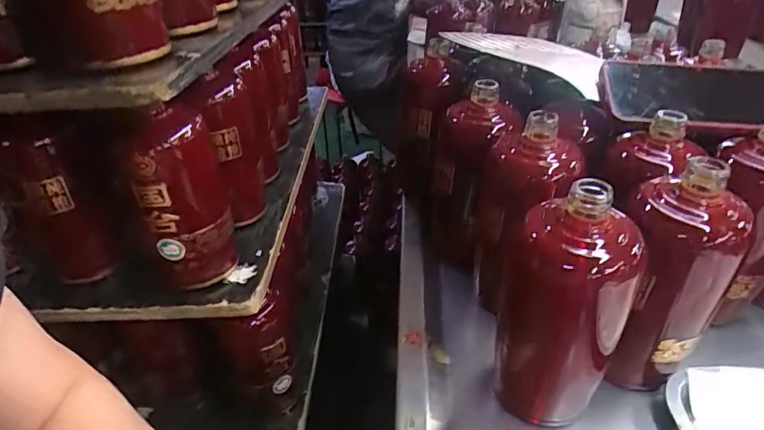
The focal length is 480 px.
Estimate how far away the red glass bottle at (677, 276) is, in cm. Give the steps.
Edge pixels: (690, 157), (661, 385)
Actual size ≈ 17.4 cm
Size in the image = sqrt((690 - 661)^2 + (385 - 157)^2) = 230 px
Depth = focal length * actual size / size in the image = 480 * 17.4 / 230 = 36.3 cm
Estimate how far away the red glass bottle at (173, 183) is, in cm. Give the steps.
Edge pixels: (153, 103), (207, 286)
Actual size ≈ 17.5 cm
Size in the image = sqrt((207 - 153)^2 + (286 - 103)^2) = 191 px
Depth = focal length * actual size / size in the image = 480 * 17.5 / 191 = 44.0 cm
